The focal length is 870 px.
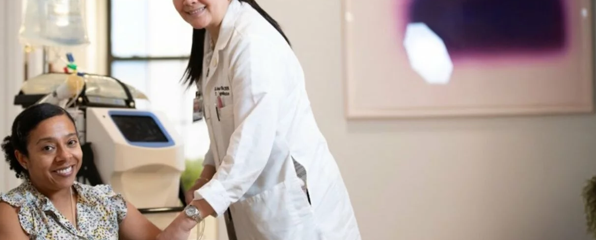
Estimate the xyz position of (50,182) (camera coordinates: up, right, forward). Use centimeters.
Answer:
(-12, -48, 166)

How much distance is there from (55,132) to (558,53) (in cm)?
263

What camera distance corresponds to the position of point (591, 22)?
372cm

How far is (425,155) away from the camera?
12.3 ft

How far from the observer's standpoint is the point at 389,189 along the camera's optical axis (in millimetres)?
3740

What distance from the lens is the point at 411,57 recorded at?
12.2 ft

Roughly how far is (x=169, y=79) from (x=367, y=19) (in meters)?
1.60

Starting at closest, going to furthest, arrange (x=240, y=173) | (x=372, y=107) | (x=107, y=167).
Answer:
(x=240, y=173)
(x=107, y=167)
(x=372, y=107)

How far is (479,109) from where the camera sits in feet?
12.2

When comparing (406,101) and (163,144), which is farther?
(406,101)

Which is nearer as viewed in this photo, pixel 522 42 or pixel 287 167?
pixel 287 167

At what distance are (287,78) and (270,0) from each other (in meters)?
2.01

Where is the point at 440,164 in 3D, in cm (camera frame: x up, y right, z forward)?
(-19, 61, 374)

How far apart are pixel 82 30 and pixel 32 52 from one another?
0.96 meters

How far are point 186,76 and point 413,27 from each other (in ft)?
6.27

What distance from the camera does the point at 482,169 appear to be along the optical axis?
12.3ft

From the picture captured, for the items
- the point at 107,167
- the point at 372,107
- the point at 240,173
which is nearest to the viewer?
the point at 240,173

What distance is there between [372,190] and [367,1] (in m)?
0.81

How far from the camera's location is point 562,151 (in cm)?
374

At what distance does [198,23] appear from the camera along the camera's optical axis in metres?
1.78

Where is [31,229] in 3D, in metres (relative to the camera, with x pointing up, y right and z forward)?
(-0.21, -0.50, 1.62)

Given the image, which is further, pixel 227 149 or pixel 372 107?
pixel 372 107

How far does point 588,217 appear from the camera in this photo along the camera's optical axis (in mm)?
3302
